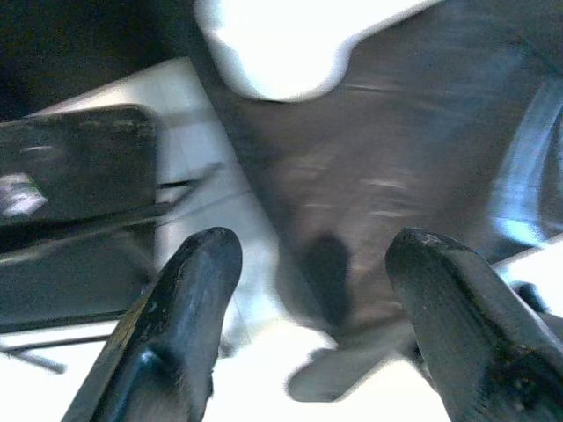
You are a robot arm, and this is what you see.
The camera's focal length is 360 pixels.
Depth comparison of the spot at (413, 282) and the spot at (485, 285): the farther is the spot at (413, 282).
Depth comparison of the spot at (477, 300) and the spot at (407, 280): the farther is the spot at (407, 280).
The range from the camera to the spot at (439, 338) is 3.0 inches.
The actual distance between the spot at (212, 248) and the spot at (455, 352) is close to 2.1 inches.
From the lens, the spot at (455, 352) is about 2.7 inches away.
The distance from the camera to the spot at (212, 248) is 3.2 inches.
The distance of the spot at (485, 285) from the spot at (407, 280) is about 1.0 inches.
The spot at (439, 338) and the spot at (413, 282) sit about 0.6 inches from each other.
